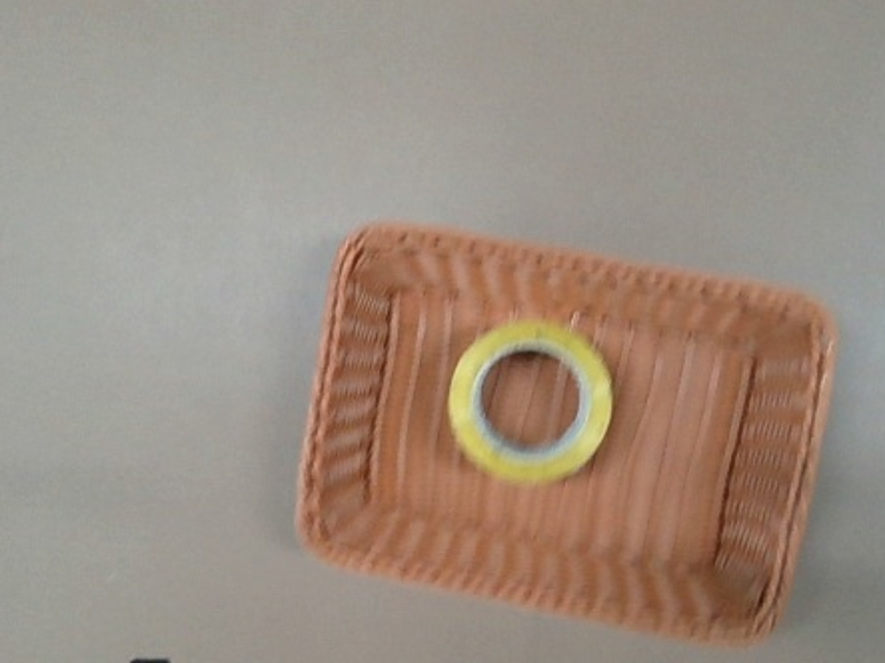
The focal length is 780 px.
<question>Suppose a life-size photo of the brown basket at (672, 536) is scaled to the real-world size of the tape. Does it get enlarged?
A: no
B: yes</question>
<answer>A</answer>
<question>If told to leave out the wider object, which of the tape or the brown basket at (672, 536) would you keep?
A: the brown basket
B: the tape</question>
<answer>B</answer>
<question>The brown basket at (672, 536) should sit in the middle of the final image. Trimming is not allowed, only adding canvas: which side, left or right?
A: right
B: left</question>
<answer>A</answer>
